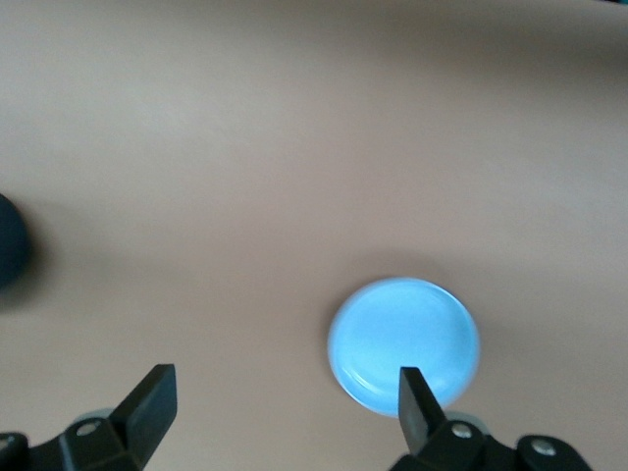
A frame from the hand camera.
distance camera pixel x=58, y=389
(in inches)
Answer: 22 in.
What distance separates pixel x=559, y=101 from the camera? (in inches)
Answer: 19 in.
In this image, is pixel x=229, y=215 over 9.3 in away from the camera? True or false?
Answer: True.
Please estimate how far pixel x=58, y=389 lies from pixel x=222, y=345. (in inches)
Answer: 10 in.
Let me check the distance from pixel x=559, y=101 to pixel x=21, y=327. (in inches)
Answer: 32 in.
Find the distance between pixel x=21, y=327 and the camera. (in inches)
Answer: 22 in.
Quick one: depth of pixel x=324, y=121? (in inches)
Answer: 20 in.
